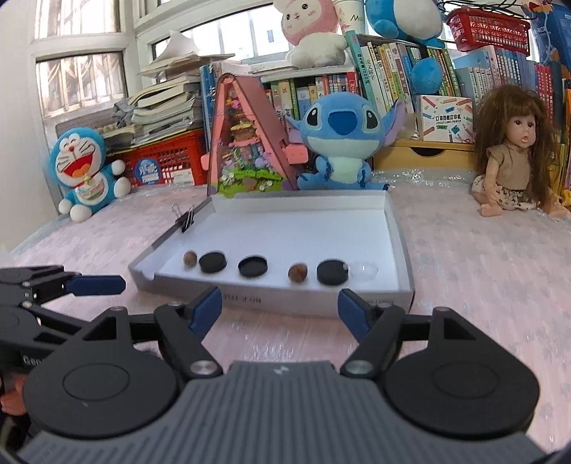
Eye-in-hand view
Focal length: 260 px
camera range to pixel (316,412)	4 cm
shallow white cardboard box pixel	(400,250)
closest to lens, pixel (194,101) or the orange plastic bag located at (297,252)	Orange plastic bag not found
